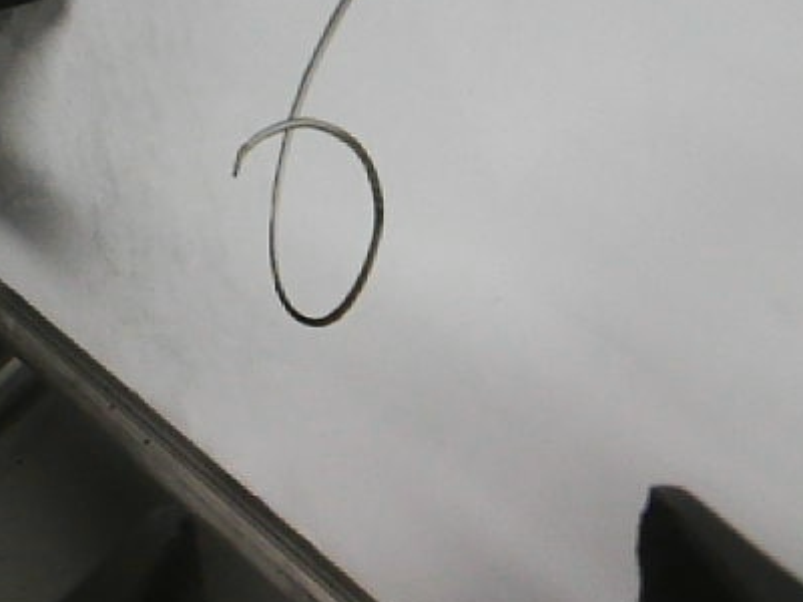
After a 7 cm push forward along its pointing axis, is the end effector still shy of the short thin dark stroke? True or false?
true
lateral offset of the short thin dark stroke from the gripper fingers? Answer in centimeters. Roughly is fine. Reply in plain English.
Estimate: 3 cm left.
